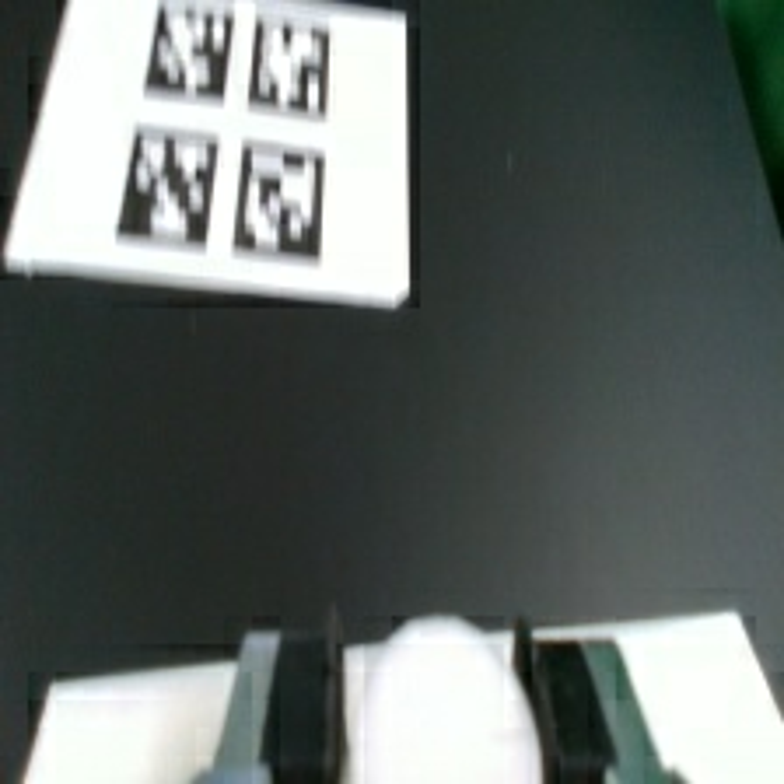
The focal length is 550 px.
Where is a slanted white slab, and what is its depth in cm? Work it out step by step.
Position in the image: (211, 145)
Endpoints: (41, 125), (407, 158)
Apparent size = sqrt((407 - 41)^2 + (158 - 125)^2) = 367 px
True size: about 20.9 cm
Depth = focal length * true size / apparent size = 550 * 20.9 / 367 = 31.3 cm
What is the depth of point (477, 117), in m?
0.355
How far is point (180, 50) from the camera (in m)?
0.342
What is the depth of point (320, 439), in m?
0.273
